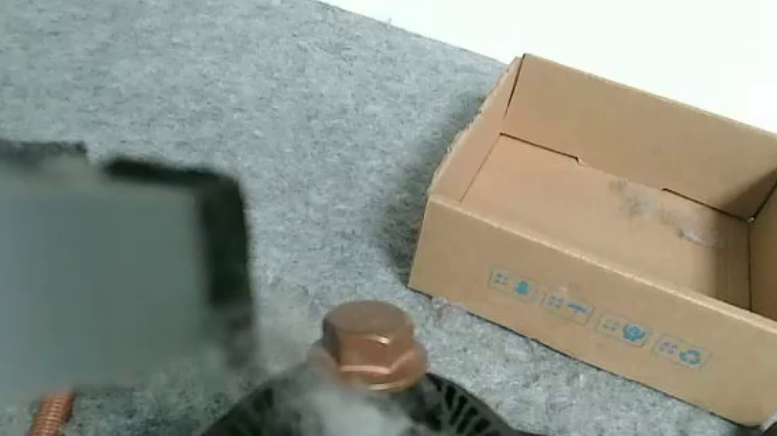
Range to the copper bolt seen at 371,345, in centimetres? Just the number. 9.8
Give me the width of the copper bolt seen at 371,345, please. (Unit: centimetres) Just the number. 1.4
